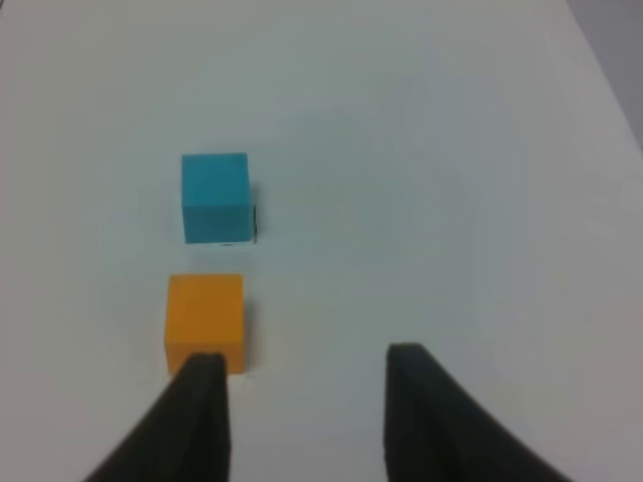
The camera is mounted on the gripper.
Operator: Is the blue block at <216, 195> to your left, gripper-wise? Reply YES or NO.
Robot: YES.
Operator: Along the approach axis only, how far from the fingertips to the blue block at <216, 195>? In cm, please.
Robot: 27.7
